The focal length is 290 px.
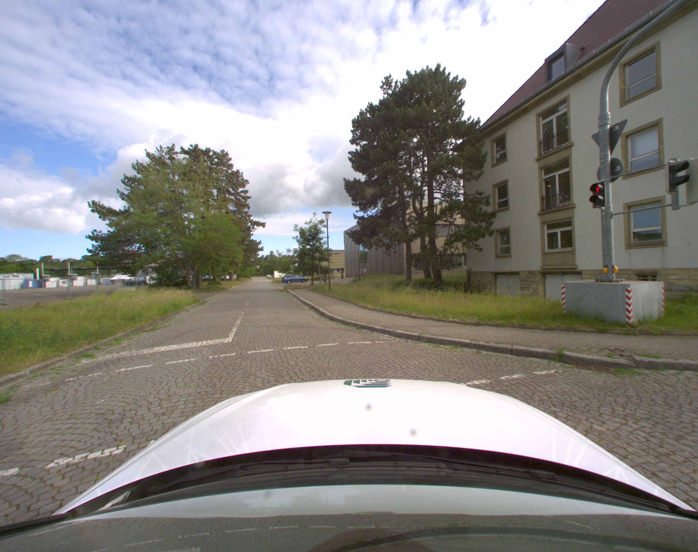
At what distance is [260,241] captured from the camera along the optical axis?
6898 cm

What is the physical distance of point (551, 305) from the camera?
855cm

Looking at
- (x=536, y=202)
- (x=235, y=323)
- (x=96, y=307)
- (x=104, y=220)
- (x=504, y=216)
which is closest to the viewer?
(x=235, y=323)

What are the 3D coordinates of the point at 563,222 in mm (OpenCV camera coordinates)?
(14575, -3555, 18524)

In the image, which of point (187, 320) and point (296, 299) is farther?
point (296, 299)

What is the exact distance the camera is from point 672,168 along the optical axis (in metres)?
5.36

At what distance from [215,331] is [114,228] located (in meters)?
32.9

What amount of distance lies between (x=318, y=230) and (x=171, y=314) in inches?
740

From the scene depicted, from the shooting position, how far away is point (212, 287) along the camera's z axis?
34.9 meters

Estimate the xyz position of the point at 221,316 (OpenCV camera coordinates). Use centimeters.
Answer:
(-486, 152, 1124)

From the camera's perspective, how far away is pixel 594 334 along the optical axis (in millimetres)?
5745

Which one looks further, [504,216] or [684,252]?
[504,216]

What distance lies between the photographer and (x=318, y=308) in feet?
40.4

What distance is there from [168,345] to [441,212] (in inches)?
628

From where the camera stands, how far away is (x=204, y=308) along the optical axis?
15.3m

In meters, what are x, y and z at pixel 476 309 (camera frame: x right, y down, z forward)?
(3.75, 0.97, 8.18)

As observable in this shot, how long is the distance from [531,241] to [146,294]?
22.5m

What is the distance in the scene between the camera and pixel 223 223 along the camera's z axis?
2921cm

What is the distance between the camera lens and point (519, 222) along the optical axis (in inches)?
764

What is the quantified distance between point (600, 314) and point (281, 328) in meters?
8.05

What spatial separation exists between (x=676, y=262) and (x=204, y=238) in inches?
1426

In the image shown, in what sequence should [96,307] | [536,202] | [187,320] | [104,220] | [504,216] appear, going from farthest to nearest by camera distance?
[104,220] → [504,216] → [536,202] → [96,307] → [187,320]

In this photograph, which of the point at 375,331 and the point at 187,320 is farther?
the point at 187,320
